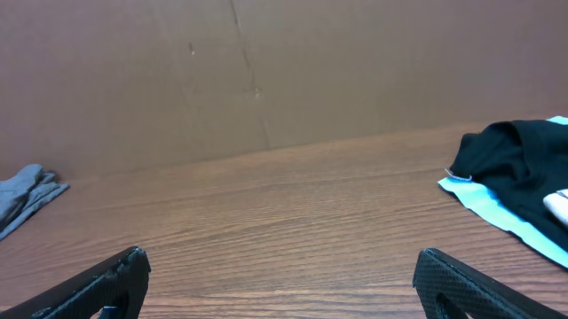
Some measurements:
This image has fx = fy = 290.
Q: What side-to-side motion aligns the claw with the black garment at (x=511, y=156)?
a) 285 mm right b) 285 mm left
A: a
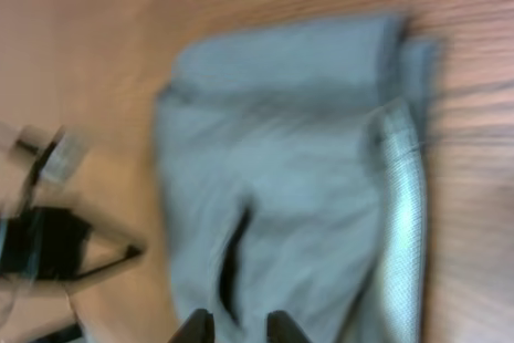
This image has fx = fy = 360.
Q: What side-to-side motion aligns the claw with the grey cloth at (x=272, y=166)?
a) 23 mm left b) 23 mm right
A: b
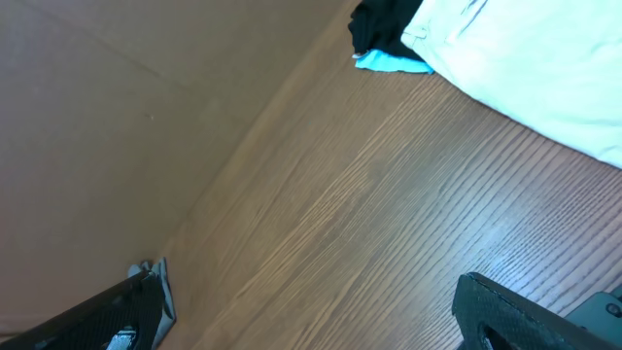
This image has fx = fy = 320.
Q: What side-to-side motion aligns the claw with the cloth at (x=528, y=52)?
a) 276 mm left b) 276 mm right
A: b
